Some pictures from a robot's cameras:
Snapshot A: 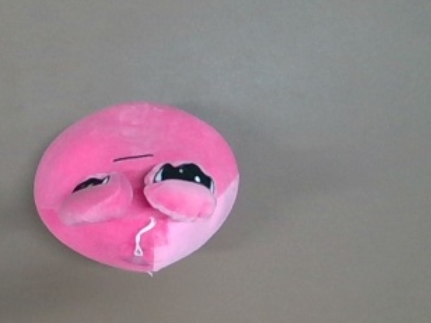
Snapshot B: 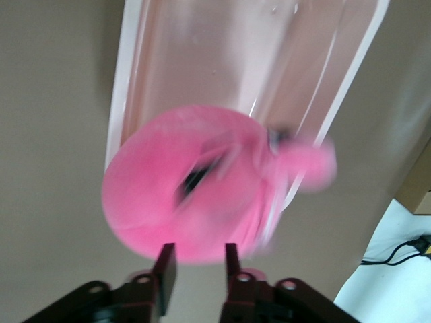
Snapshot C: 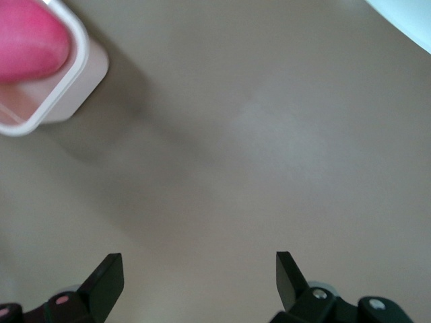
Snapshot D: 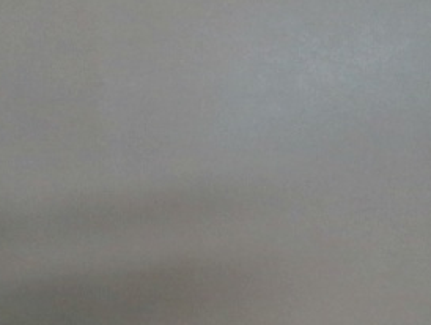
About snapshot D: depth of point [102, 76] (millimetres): 600
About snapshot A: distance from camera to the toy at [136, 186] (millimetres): 436
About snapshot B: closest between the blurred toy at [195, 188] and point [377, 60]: blurred toy at [195, 188]
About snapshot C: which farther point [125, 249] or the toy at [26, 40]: point [125, 249]
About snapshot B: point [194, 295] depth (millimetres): 627
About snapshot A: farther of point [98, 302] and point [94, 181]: point [98, 302]
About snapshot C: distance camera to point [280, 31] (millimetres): 518
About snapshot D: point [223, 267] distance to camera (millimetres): 607
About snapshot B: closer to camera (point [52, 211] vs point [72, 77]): point [72, 77]
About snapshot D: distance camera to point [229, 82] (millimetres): 593
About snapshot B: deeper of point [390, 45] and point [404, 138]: point [404, 138]
